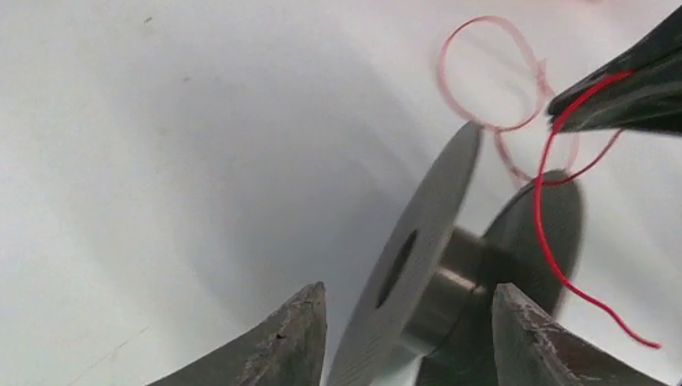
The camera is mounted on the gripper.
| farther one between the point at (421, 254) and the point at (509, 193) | The point at (509, 193). |
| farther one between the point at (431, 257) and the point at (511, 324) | The point at (431, 257). |
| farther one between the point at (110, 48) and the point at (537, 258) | The point at (110, 48). |
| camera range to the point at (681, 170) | 511 mm. |
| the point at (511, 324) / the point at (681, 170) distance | 501 mm. |
